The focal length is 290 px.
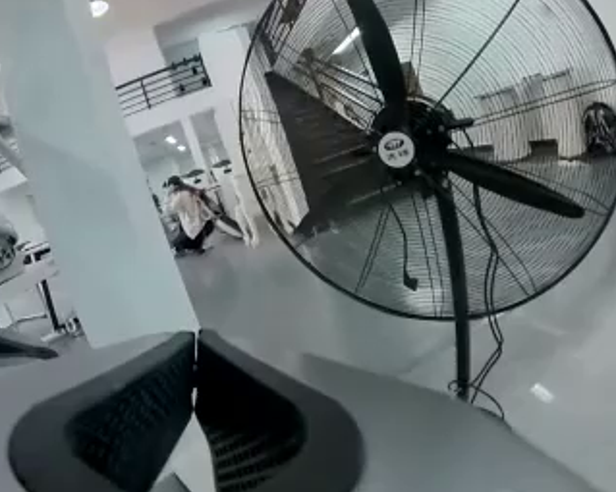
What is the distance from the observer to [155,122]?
16.049ft

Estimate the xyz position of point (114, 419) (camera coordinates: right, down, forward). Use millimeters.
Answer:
(-46, 49, 62)

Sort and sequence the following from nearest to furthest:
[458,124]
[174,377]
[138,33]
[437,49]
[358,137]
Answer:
[174,377]
[437,49]
[458,124]
[358,137]
[138,33]

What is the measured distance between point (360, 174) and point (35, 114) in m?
0.737

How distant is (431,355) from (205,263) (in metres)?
2.664

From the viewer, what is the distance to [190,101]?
196.65 inches

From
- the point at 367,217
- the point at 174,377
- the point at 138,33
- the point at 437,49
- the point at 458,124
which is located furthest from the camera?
the point at 138,33

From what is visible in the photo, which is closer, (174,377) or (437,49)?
(174,377)

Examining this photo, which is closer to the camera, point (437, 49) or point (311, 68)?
point (437, 49)

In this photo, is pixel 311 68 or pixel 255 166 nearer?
pixel 311 68

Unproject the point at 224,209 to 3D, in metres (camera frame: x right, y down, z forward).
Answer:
(-1.062, -0.466, 3.687)

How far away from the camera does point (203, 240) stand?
3516mm

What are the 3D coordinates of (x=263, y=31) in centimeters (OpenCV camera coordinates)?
(-6.9, -47.0, 53.9)

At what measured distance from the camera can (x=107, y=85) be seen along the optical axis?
528 mm

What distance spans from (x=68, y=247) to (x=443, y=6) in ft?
2.863

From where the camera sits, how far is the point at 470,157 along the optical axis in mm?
515

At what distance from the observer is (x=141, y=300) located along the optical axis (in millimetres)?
606

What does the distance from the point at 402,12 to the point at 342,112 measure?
22.8 centimetres

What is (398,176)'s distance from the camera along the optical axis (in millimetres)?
615

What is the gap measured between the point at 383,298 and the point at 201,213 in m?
3.135

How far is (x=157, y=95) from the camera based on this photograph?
4847 mm

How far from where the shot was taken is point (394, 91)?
1.628 feet

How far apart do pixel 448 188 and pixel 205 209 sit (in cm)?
329.5
